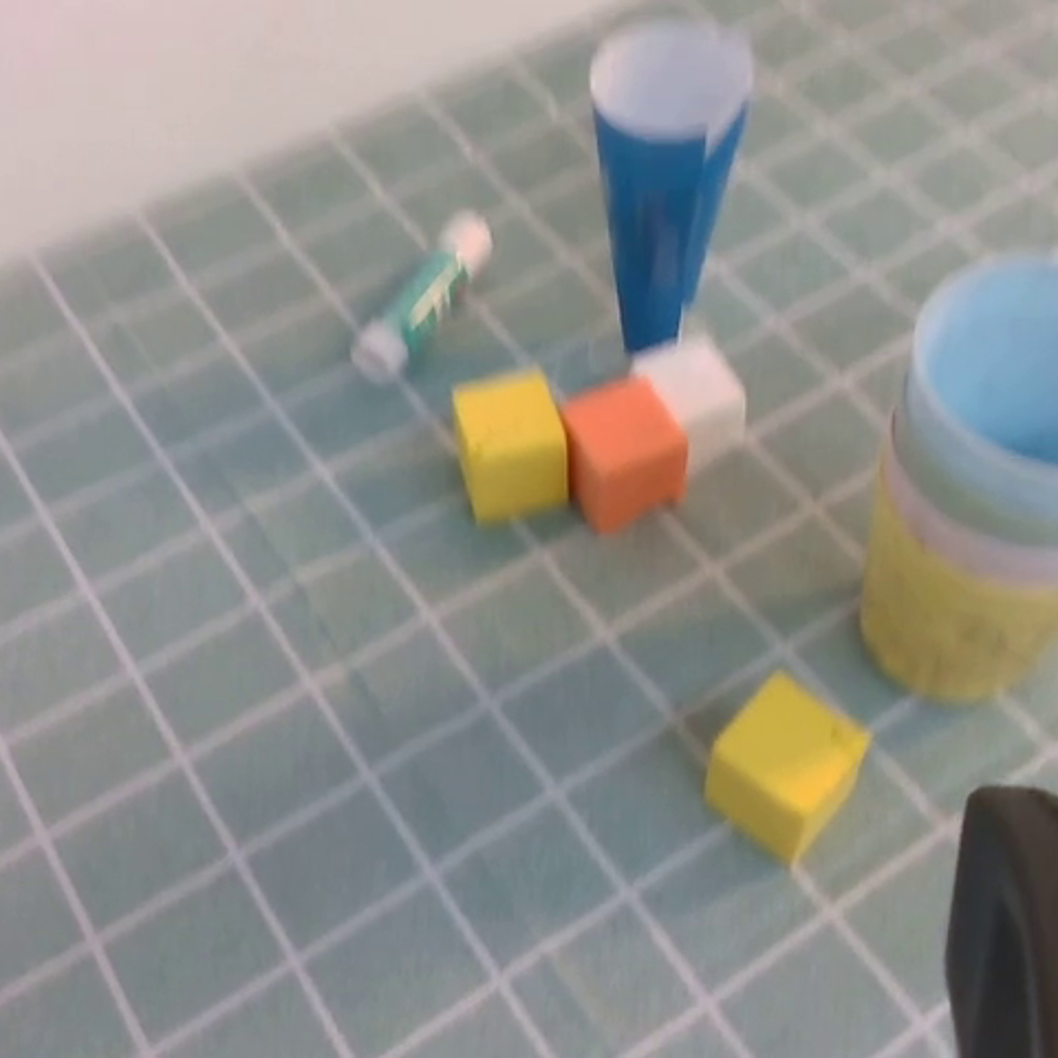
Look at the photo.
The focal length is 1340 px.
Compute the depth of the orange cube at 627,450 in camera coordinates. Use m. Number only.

0.472

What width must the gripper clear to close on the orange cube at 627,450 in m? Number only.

0.044

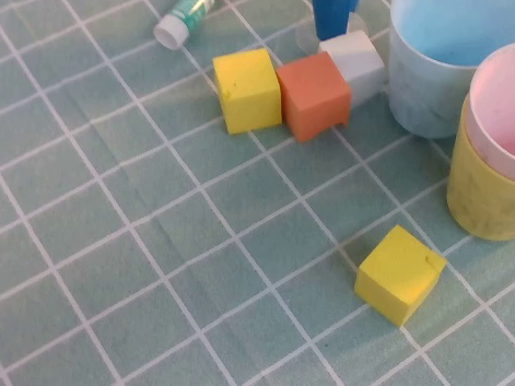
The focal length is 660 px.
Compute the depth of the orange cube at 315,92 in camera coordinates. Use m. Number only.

0.406

